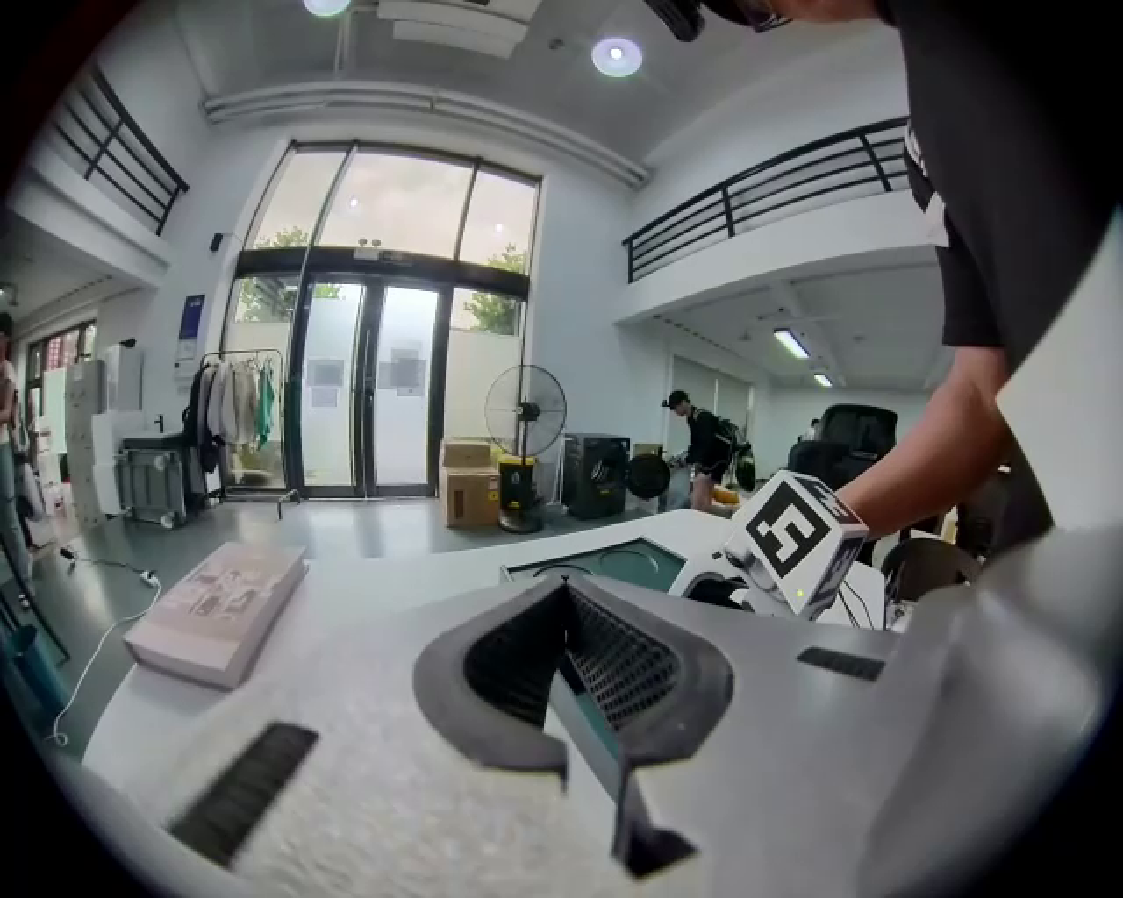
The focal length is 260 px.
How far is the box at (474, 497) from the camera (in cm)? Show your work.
Actual size: about 52.0 cm
Edges: (441, 497), (499, 497)
Size in the image = 499 - 441 = 58 px
Depth = focal length * actual size / size in the image = 260 * 52.0 / 58 = 233.1 cm
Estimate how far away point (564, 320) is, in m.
3.128
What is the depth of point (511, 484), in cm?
273.1
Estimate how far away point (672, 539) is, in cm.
61.8
